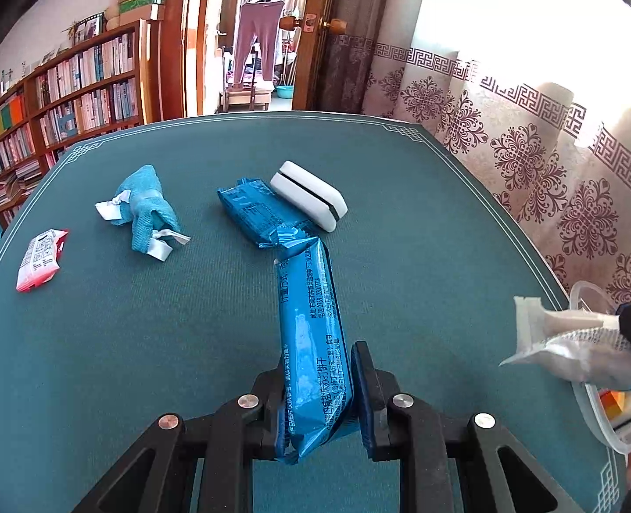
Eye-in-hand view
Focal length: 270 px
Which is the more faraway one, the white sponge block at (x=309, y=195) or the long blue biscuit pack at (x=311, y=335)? the white sponge block
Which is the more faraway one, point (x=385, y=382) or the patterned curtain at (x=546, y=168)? the patterned curtain at (x=546, y=168)
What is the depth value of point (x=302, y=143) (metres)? 0.371 metres
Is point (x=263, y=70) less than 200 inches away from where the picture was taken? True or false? true
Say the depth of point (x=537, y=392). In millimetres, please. 148 millimetres
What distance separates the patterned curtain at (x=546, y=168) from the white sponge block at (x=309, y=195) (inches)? 13.3 inches
